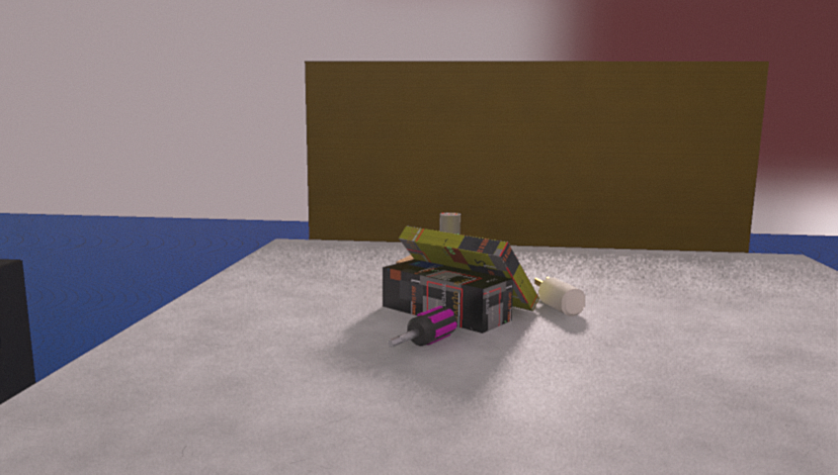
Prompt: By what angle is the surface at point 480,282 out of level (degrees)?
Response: 0 deg

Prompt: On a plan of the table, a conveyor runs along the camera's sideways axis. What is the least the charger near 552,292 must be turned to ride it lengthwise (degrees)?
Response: 71 deg

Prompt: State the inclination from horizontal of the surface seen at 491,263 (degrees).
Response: 47 deg

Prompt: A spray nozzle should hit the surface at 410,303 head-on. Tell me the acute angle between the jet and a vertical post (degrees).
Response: 90 deg

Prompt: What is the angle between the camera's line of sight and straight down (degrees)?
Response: 79 deg

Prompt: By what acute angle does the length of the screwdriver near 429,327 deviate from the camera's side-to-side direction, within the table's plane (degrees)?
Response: 52 deg

